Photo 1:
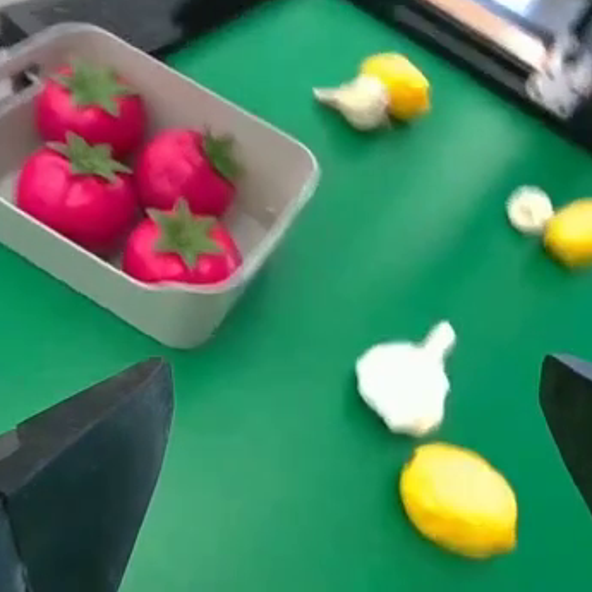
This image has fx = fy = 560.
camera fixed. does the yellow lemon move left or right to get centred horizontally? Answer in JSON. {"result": "left"}
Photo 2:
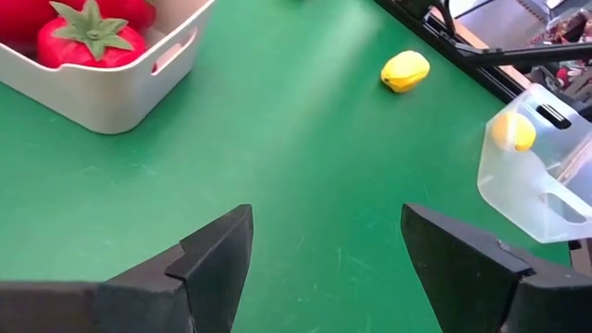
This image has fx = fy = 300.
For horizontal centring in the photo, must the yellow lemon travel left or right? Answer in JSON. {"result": "left"}
